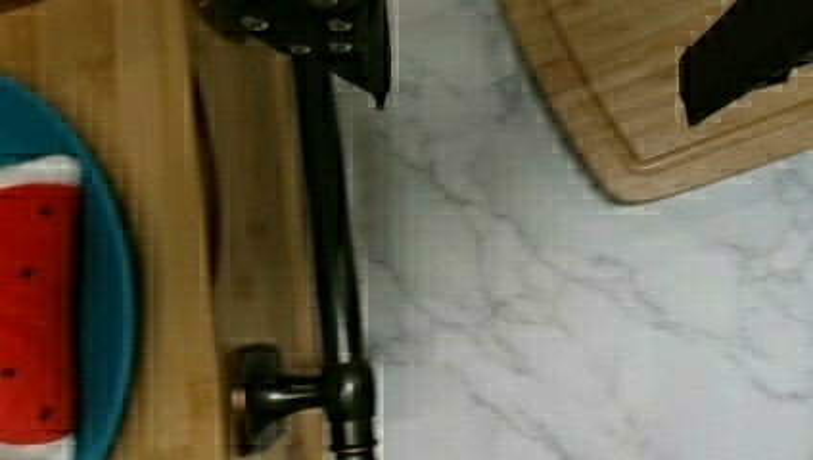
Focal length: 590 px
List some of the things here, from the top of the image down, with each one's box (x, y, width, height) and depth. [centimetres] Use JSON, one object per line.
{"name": "wooden cutting board", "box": [502, 0, 311, 203], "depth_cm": 34.7}
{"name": "wooden drawer", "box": [0, 0, 318, 460], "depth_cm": 27.2}
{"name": "blue plate", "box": [0, 77, 136, 383], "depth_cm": 25.2}
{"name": "red watermelon slice toy", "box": [0, 155, 81, 305], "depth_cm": 24.1}

